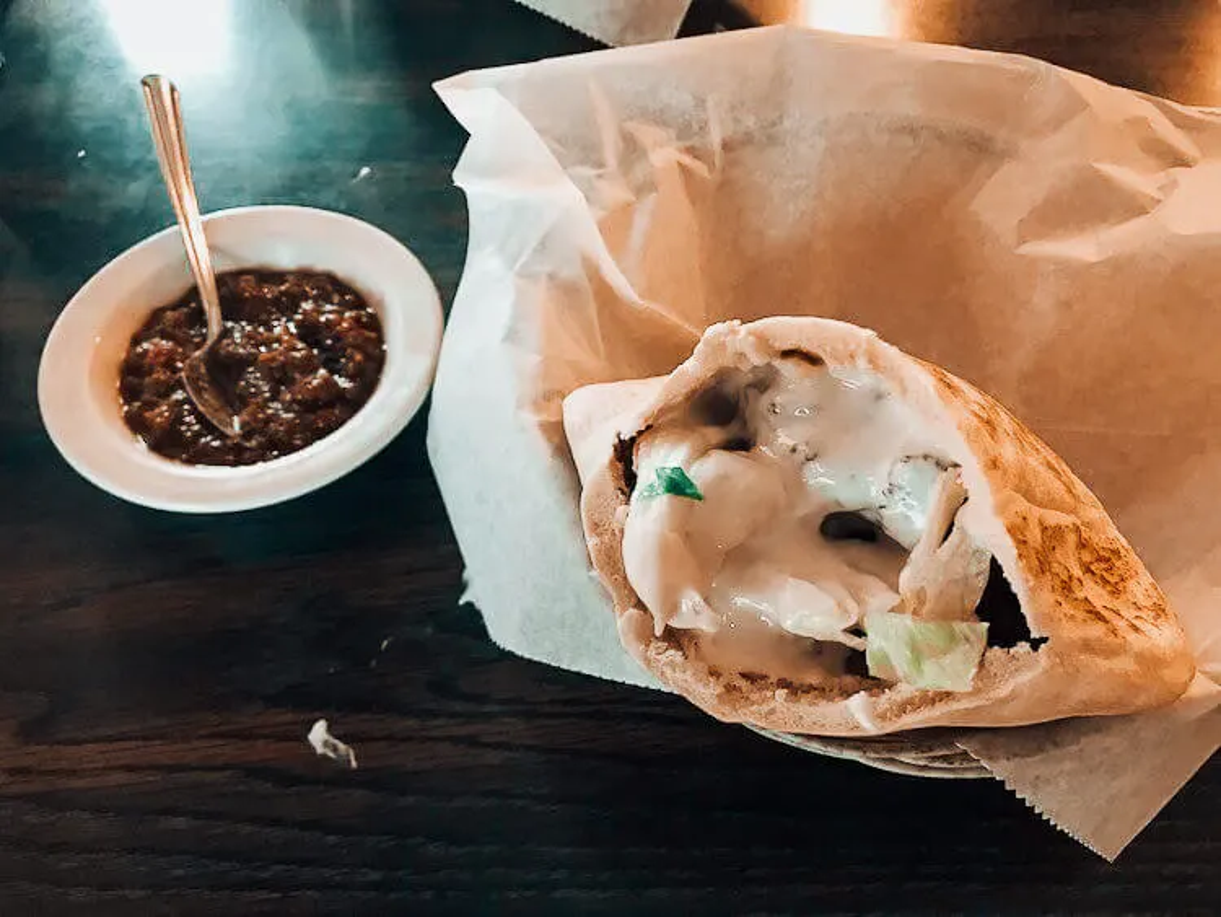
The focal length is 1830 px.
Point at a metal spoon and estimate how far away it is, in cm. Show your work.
Position in the image: (192, 241)
Endpoints: (157, 75), (225, 434)
Span in the image = sqrt((225 - 157)^2 + (434 - 75)^2) = 365 px
Actual span: about 11.2 cm
Depth = focal length * actual span / span in the image = 1830 * 11.2 / 365 = 56.2 cm
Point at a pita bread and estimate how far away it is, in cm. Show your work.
Position in the image: (1010, 523)
Endpoints: (570, 440), (1190, 655)
Span in the image = sqrt((1190 - 570)^2 + (655 - 440)^2) = 656 px
Actual span: about 15.5 cm
Depth = focal length * actual span / span in the image = 1830 * 15.5 / 656 = 43.2 cm
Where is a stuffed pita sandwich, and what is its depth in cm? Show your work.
Position in the image: (857, 543)
Endpoints: (568, 435), (1194, 665)
Span in the image = sqrt((1194 - 568)^2 + (665 - 435)^2) = 667 px
Actual span: about 16.0 cm
Depth = focal length * actual span / span in the image = 1830 * 16.0 / 667 = 43.9 cm
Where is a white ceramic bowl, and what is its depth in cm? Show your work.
Position in the image: (161, 282)
Endpoints: (44, 416), (435, 292)
Span in the image = sqrt((435 - 44)^2 + (416 - 292)^2) = 410 px
Actual span: about 12.3 cm
Depth = focal length * actual span / span in the image = 1830 * 12.3 / 410 = 54.9 cm
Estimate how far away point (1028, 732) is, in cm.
44.4
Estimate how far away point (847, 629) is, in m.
0.43
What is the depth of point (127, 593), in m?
0.53
